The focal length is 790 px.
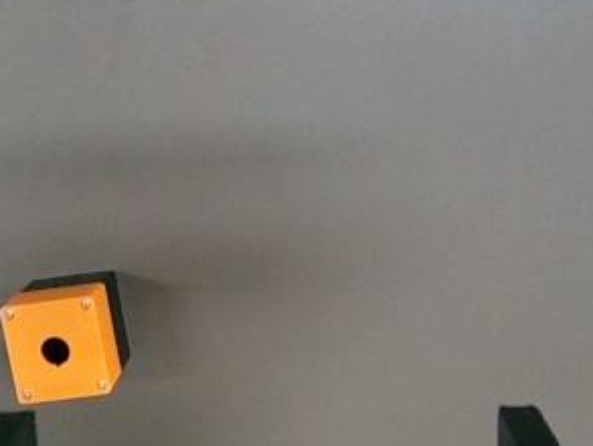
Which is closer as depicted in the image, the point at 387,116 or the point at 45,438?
the point at 387,116

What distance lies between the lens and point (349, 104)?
61.1cm

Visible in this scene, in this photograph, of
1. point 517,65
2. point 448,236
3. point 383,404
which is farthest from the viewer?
point 383,404

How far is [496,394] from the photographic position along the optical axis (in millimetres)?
669

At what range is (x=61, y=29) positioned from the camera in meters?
0.61

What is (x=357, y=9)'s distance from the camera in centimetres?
59.2

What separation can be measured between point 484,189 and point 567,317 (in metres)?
0.13

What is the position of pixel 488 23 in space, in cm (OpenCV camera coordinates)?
(14.9, -15.4, 58.9)

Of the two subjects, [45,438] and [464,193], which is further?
[45,438]

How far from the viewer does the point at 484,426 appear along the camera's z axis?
677 mm

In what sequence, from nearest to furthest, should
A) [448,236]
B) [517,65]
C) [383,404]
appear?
[517,65], [448,236], [383,404]

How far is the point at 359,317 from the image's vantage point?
0.66 meters

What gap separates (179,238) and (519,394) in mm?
311

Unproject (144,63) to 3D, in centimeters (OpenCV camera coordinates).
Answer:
(-11.9, -12.5, 61.1)

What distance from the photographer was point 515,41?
23.31 inches

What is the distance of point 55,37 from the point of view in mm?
609

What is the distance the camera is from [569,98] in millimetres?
602

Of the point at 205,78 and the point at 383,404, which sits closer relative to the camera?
the point at 205,78

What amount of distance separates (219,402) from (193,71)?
0.28m

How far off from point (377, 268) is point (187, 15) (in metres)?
0.25

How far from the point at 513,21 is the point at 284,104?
189 millimetres

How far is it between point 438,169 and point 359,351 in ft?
0.55

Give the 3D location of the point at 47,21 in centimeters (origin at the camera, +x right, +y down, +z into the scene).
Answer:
(-19.5, -15.8, 60.6)
